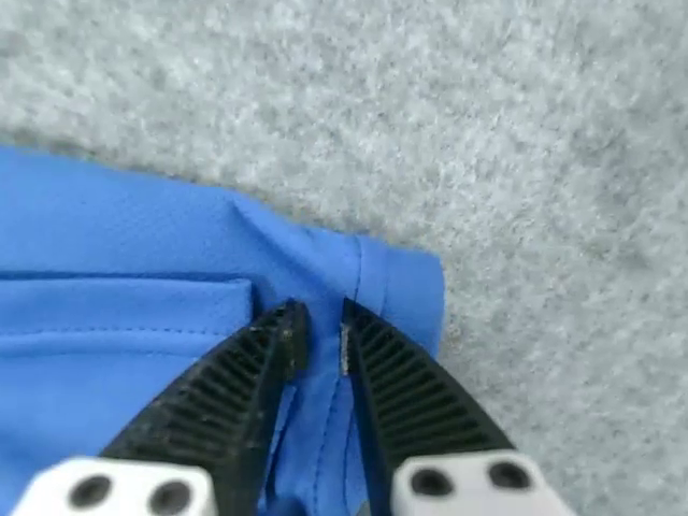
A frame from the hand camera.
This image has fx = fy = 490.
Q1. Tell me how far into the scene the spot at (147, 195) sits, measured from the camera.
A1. Maybe 10.9 centimetres.

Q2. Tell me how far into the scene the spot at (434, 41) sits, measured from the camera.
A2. Maybe 11.3 centimetres.

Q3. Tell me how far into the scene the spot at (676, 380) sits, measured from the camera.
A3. Maybe 14.6 centimetres.

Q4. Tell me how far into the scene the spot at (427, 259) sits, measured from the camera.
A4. Maybe 12.4 centimetres.

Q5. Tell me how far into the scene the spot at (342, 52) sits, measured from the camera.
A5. Maybe 11.1 centimetres.

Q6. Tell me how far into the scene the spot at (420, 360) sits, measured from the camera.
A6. Maybe 10.4 centimetres.

